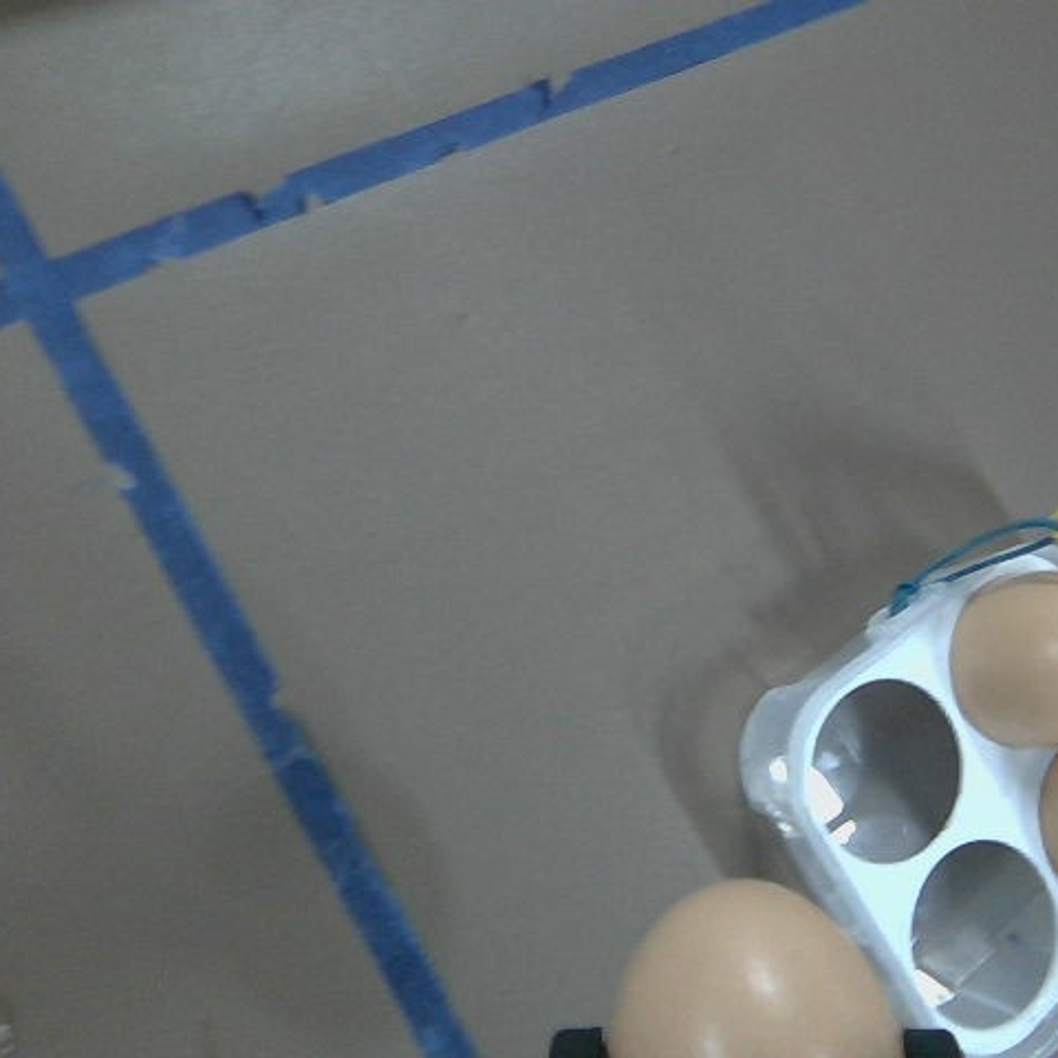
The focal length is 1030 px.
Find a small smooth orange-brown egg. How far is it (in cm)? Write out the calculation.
Location: (741, 975)
Edge pixels: (629, 968), (871, 968)
Size in pixels = 871 − 629 = 242 px
True size ≈ 3.6 cm
Distance = focal length × true size ÷ size in pixels = 1030 × 3.6 ÷ 242 = 15.3 cm
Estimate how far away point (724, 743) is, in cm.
26.1
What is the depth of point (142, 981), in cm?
20.9
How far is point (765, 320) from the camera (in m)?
0.282
